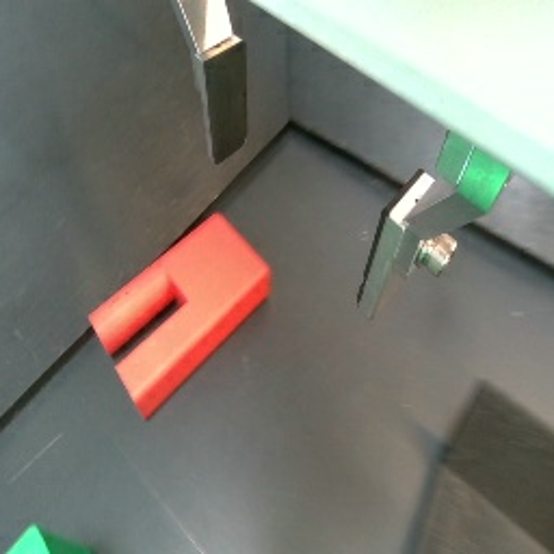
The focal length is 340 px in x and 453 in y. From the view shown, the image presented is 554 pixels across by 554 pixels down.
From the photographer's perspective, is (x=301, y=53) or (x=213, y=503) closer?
(x=213, y=503)

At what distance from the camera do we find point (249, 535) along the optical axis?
17.2cm

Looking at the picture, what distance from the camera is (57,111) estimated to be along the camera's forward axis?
21.0 cm

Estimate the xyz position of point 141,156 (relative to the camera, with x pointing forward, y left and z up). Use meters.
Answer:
(0.241, 0.092, 0.066)

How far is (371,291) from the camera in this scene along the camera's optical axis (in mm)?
138

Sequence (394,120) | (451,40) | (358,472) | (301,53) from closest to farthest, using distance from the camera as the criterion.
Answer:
(451,40)
(358,472)
(394,120)
(301,53)

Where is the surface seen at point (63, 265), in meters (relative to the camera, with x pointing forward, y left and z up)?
(0.211, 0.130, 0.007)

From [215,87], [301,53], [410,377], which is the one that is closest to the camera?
[215,87]

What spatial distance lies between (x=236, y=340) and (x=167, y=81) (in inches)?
6.11

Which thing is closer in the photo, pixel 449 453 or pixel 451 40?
pixel 451 40

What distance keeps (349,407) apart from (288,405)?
0.04 metres

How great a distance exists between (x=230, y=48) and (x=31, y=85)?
0.434ft

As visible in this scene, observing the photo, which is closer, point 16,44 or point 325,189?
point 16,44

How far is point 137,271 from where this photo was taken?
239mm

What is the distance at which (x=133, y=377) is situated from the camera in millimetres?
187

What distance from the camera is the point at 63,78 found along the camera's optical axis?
212 millimetres

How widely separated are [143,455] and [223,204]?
0.517ft

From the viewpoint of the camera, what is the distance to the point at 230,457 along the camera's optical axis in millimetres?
190

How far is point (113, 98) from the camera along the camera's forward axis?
23.0 centimetres

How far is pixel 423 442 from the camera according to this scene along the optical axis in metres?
0.19

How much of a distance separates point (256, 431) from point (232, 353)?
42 mm

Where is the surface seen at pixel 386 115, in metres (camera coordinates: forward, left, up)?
(0.289, -0.099, 0.105)

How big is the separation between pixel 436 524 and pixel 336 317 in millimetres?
105
